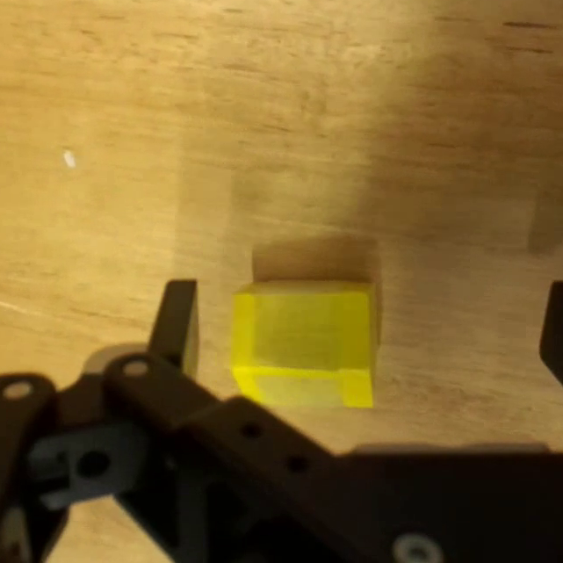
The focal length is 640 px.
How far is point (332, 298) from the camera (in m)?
0.188
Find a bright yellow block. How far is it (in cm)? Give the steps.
Location: (304, 322)
Opposite edges: (231, 340), (375, 345)
Apparent size = sqrt((375 - 231)^2 + (345 - 340)^2) = 144 px
Physical size ≈ 4.2 cm
Distance from the camera = focal length * physical size / apparent size = 640 * 4.2 / 144 = 18.7 cm
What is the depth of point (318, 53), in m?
0.183
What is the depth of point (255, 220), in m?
0.208
